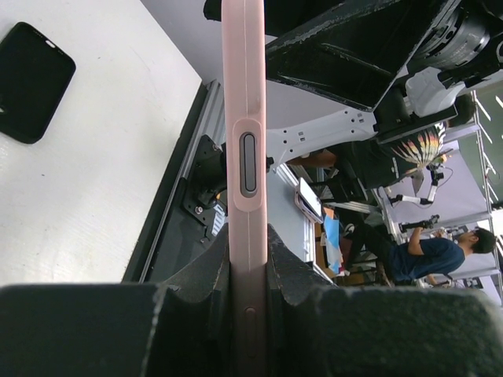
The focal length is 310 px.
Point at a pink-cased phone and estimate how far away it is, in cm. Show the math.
Position in the image: (244, 34)
Edges: (227, 188), (264, 187)
Apparent span = √((264 − 227)² + (188 − 187)²) = 37 px
Actual span ≈ 1.1 cm
Depth = focal length × actual span / apparent span = 310 × 1.1 / 37 = 9.2 cm
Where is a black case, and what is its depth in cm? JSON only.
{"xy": [37, 71], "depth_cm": 37.3}
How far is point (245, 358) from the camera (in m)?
0.096
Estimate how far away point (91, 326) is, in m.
0.032
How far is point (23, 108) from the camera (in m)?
0.347
